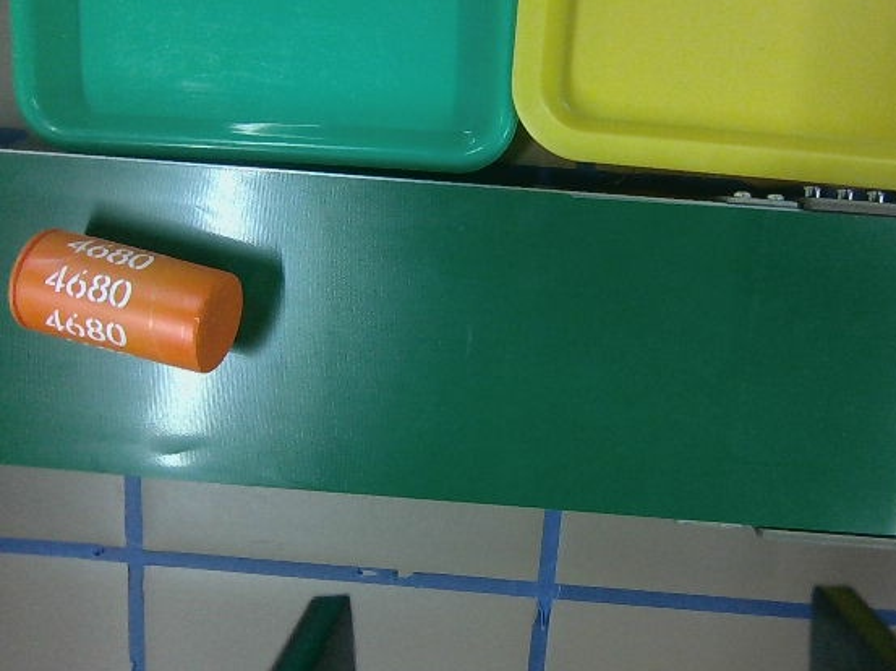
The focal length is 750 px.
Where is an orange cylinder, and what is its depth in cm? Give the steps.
Position in the image: (85, 289)
Opposite edges: (14, 271), (237, 327)
Apparent span = sqrt((237 - 14)^2 + (327 - 271)^2) = 230 px
True span ≈ 9.7 cm
Depth = focal length * true span / apparent span = 750 * 9.7 / 230 = 31.6 cm
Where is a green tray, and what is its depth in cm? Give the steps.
Position in the image: (264, 54)
Opposite edges: (15, 59), (511, 59)
Apparent span = 511 - 15 = 496 px
True span ≈ 24.8 cm
Depth = focal length * true span / apparent span = 750 * 24.8 / 496 = 37.5 cm
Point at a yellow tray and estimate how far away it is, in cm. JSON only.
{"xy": [877, 68], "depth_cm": 38.5}
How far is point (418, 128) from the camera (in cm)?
39.8
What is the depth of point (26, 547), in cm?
45.4
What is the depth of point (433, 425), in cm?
35.8
